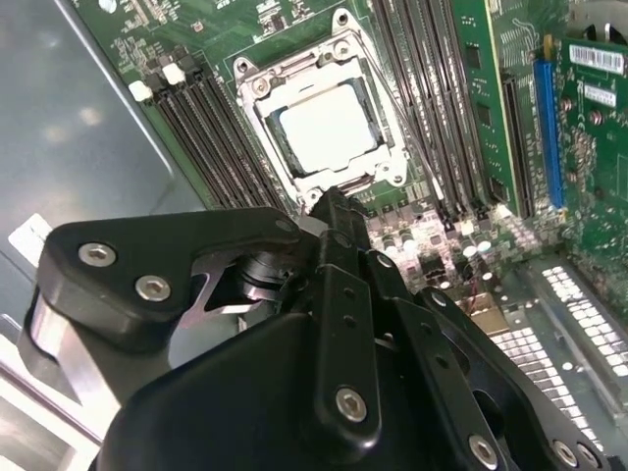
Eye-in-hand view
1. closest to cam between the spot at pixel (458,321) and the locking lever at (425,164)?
The spot at pixel (458,321), by the look of it.
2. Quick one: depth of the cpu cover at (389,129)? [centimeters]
Close to 22 centimeters.
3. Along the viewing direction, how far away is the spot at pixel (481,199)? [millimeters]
Somewhere near 238 millimeters.
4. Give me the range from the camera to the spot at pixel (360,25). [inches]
The depth is 8 inches.
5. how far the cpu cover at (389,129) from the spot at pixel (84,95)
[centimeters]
Roughly 15 centimeters in a straight line.
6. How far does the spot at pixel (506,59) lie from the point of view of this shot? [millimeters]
Looks like 198 millimeters.
